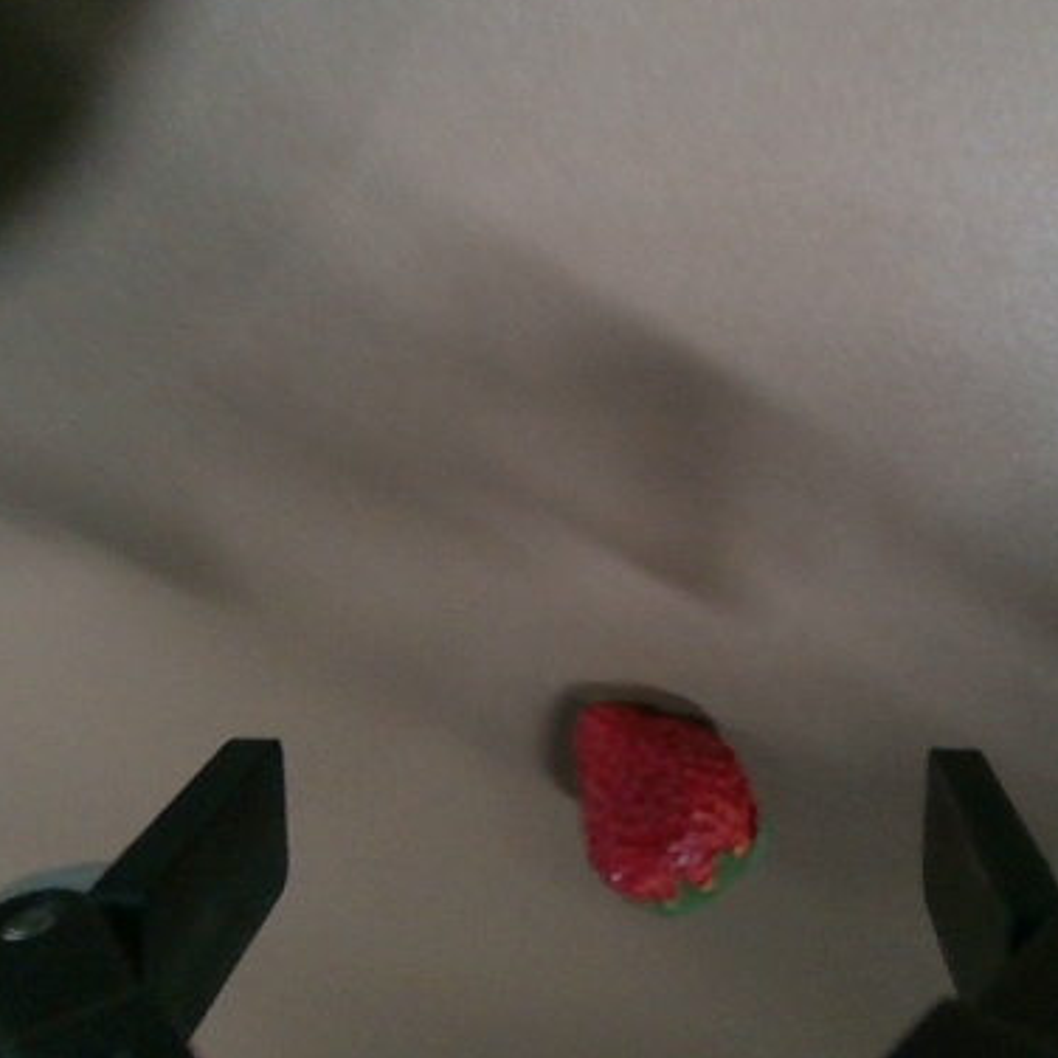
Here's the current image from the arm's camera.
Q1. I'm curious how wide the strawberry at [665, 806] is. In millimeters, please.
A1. My estimate is 32 millimeters.

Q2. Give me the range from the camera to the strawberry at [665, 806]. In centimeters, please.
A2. It's roughly 19.5 centimeters from the lens.

